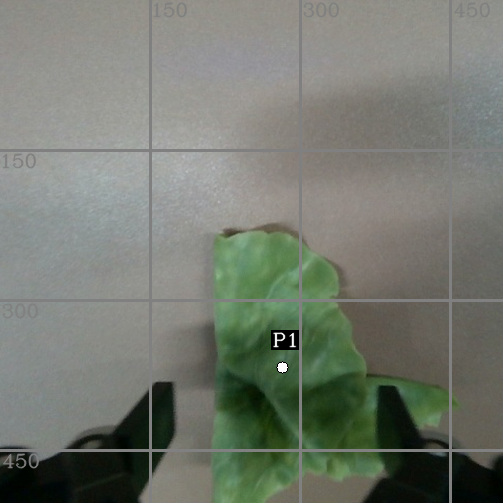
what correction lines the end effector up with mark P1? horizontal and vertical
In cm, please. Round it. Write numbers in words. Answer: Zero centimetres right, then two centimetres up
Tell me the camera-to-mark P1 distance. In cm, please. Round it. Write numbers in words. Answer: Sixteen centimetres
